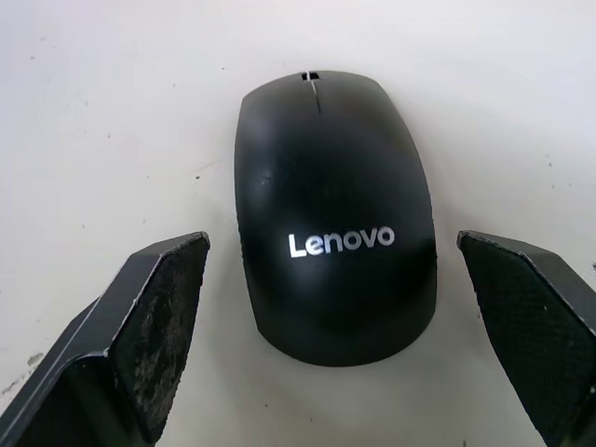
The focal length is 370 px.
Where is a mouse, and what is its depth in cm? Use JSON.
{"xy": [333, 209], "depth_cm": 9.5}
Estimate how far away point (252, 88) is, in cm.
15.5
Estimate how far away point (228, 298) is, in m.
0.106
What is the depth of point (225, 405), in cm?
8.8
